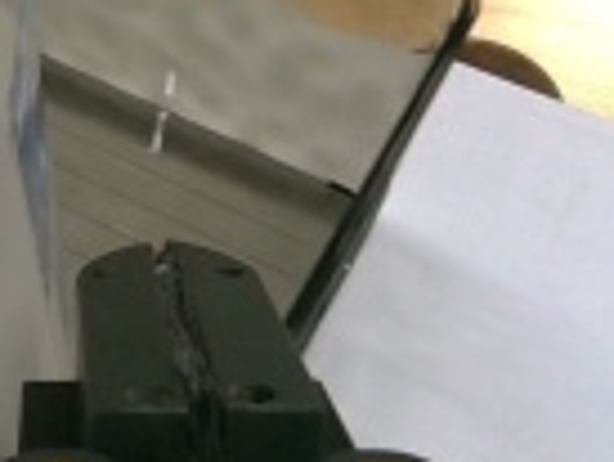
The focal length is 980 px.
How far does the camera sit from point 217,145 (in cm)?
25.5

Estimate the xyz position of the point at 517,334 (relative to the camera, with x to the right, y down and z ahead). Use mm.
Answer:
(47, 24, 242)

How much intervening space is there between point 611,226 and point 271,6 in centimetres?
10.4

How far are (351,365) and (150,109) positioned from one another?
0.282 ft

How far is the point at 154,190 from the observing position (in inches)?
9.68

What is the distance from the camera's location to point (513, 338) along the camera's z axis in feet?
0.793

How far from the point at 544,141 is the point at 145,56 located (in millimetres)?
106

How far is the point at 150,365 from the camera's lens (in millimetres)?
88

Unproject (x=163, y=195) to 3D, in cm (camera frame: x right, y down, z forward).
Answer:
(-3.6, -0.9, 24.6)

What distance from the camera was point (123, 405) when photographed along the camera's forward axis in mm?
81

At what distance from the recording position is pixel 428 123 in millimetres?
273

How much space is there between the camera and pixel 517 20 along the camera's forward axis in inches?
12.88

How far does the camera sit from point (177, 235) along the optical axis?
240 mm

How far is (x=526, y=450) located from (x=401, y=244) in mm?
56

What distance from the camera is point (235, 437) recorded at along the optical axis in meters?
0.081

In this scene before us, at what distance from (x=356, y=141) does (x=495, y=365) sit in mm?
60

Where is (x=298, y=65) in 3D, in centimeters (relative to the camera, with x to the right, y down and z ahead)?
(-0.3, -3.8, 22.9)

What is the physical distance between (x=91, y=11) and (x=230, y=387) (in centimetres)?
18.0
